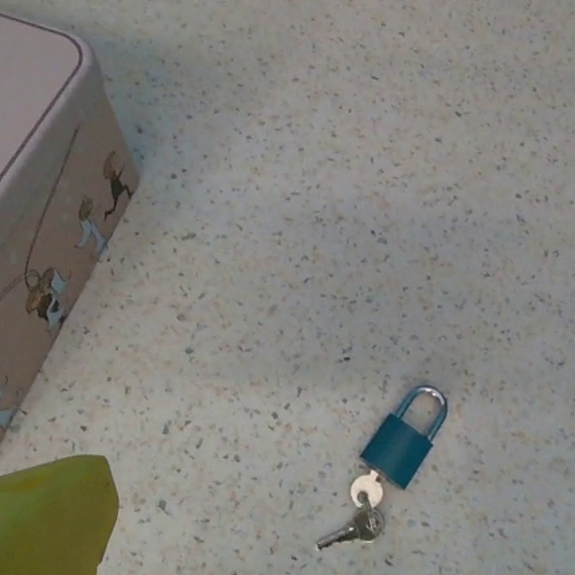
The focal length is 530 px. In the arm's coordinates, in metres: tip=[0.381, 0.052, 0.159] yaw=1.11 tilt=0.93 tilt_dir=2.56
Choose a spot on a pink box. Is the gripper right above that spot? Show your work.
Pink box: at (3, 268)
Where the gripper would land: (322, 519)
Offset right in the picture ~ -0.122 m
Offset up in the picture ~ 0.081 m
Picture right, in the arm's axes = (cos(yaw), sin(yaw)) = (cos(1.11), sin(1.11)) = (0.445, 0.896)
Picture up, in the arm's axes = (-sin(yaw), cos(yaw)) = (-0.896, 0.445)
Move = offset right * picture right + offset up * picture up = -0.122 * (0.445, 0.896) + 0.081 * (-0.896, 0.445) = (-0.127, -0.073) m
Goal = tip + move = (0.381, 0.052) + (-0.127, -0.073) = (0.254, -0.021) m
Distance to move = sqrt((-0.127)**2 + (-0.073)**2) = 0.146 m
Lined up (within 0.02 m)? 0.146 >= 0.02, so no
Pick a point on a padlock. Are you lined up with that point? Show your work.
Padlock: at (405, 444)
Where the gripper would land: (322, 519)
Offset right in the picture ~ 0.035 m
Offset up in the picture ~ 0.031 m
Picture right, in the arm's axes = (cos(yaw), sin(yaw)) = (cos(1.11), sin(1.11)) = (0.445, 0.896)
Picture up, in the arm's axes = (-sin(yaw), cos(yaw)) = (-0.896, 0.445)
Move = offset right * picture right + offset up * picture up = 0.035 * (0.445, 0.896) + 0.031 * (-0.896, 0.445) = (-0.012, 0.045) m
Goal = tip + move = (0.381, 0.052) + (-0.012, 0.045) = (0.369, 0.097) m
Distance to move = sqrt((-0.012)**2 + 0.045**2) = 0.047 m
Lined up (within 0.02 m)? 0.047 >= 0.02, so no
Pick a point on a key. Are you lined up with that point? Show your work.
Key: at (359, 524)
Where the gripper would land: (322, 519)
Offset right in the picture ~ 0.016 m
Offset up in the picture ~ -0.002 m
Picture right, in the arm's axes = (cos(yaw), sin(yaw)) = (cos(1.11), sin(1.11)) = (0.445, 0.896)
Picture up, in the arm's axes = (-sin(yaw), cos(yaw)) = (-0.896, 0.445)
Move = offset right * picture right + offset up * picture up = 0.016 * (0.445, 0.896) + (-0.002) * (-0.896, 0.445) = (0.009, 0.013) m
Goal = tip + move = (0.381, 0.052) + (0.009, 0.013) = (0.390, 0.065) m
Distance to move = sqrt(0.009**2 + 0.013**2) = 0.016 m
Lined up (within 0.02 m)? 0.016 < 0.02, so yes
